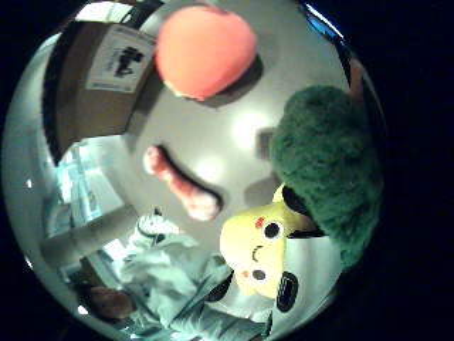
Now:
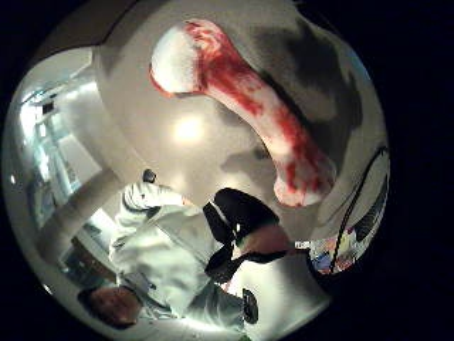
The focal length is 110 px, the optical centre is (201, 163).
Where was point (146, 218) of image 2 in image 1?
[154, 242]
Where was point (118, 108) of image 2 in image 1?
[136, 169]
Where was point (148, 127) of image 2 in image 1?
[148, 180]
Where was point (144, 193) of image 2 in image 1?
[152, 221]
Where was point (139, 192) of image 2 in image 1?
[149, 220]
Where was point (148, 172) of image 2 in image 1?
[158, 208]
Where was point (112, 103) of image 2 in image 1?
[133, 165]
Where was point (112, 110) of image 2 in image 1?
[134, 168]
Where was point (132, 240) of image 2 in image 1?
[138, 254]
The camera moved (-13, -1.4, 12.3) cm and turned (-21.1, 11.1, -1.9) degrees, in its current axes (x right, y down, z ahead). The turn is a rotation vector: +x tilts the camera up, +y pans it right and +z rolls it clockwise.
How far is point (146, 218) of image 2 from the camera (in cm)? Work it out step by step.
Same point in image 1: (154, 242)
Lens distortion: too large to triangulate
Depth: about 38.5 cm
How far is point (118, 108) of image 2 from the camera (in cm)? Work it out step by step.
Same point in image 1: (136, 169)
Lens distortion: too large to triangulate
Depth: about 12.4 cm
